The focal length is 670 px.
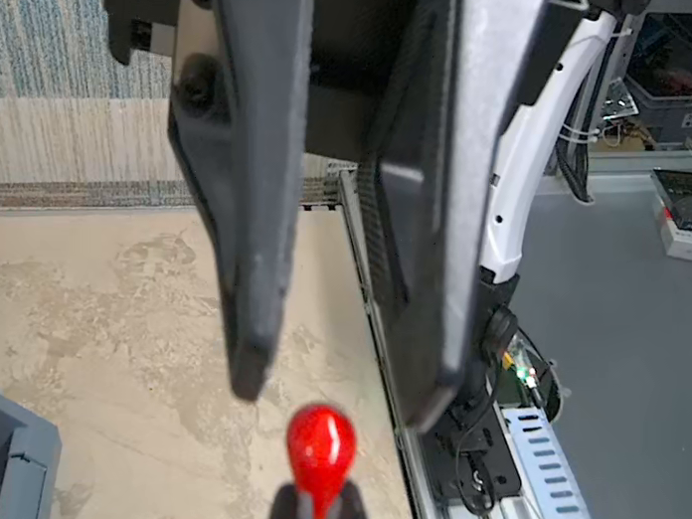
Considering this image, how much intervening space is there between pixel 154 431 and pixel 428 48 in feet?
1.650

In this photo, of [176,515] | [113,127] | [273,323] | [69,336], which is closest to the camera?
[273,323]

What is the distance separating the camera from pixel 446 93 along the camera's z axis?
95 mm

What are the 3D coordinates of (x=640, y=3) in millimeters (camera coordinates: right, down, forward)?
(194, -160, 428)

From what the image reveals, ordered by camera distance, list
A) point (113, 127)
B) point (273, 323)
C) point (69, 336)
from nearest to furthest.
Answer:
point (273, 323) < point (69, 336) < point (113, 127)

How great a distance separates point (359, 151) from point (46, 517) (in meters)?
0.404

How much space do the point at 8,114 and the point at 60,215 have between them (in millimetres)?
119

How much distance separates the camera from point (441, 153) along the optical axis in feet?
0.304

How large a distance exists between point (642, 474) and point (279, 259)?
1.875 feet

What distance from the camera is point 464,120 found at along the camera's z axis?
0.094m

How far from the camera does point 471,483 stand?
0.542m

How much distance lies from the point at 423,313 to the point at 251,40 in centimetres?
4.3

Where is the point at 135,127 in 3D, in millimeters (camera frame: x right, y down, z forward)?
(-242, -144, 743)

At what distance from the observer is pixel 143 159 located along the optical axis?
0.773m

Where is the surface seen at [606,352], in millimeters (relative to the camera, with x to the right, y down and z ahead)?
(245, 76, 665)

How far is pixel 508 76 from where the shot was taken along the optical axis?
0.097 m

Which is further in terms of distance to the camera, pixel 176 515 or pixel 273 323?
pixel 176 515

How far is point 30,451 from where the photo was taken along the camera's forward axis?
0.473m

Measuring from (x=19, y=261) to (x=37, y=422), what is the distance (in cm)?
24.9

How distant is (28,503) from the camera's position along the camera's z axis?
454 mm

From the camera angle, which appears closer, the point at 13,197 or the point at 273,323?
the point at 273,323

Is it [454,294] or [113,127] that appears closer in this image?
[454,294]

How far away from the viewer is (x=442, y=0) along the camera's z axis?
10.6 centimetres
